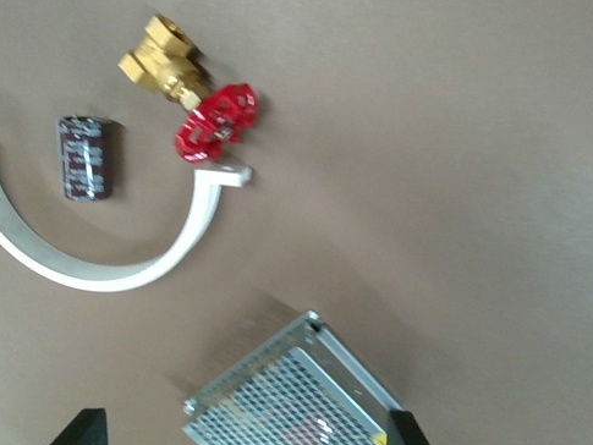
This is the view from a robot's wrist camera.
How wide do my fingers need to spread to hold the dark cylindrical capacitor? Roughly is fine. Tell me briefly.

0.03 metres wide.

what length is the dark cylindrical capacitor
Roughly is fine. Tell me briefly.

I make the dark cylindrical capacitor about 0.05 metres.

Give me the range from the camera to the dark cylindrical capacitor. Roughly is fine. Tell me briefly.

The depth is 0.27 metres.

